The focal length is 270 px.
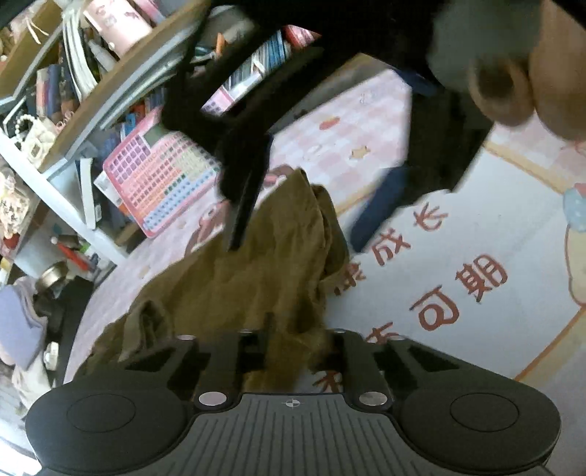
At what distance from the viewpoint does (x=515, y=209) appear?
0.461 ft

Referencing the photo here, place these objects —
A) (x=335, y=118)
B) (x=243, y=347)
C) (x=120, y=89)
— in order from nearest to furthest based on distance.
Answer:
(x=243, y=347) < (x=335, y=118) < (x=120, y=89)

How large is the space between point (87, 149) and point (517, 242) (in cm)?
98.8

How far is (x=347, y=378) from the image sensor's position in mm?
70

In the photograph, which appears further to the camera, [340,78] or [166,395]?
[340,78]

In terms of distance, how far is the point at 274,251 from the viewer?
22.9 cm

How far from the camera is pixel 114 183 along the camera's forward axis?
0.493m

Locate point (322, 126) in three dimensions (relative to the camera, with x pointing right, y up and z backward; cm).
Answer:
(4.5, 19.9, -39.8)

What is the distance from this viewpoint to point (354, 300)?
17.8cm

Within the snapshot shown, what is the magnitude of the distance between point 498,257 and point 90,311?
0.777 metres

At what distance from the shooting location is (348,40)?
0.218ft

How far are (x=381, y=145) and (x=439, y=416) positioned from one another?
0.928 ft

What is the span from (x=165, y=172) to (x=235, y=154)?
18.99 inches

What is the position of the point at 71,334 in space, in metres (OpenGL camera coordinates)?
(-0.573, -0.210, -0.512)

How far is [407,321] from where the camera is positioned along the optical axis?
0.484 feet

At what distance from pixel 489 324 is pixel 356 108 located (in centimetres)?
37.1

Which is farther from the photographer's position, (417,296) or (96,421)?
(417,296)

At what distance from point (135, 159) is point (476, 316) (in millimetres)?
608

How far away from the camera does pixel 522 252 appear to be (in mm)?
123

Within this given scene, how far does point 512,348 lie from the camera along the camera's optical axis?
100 millimetres

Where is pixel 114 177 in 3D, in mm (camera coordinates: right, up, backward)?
(-389, 165, -489)

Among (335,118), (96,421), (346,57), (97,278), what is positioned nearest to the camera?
(96,421)

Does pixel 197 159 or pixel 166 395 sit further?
pixel 197 159
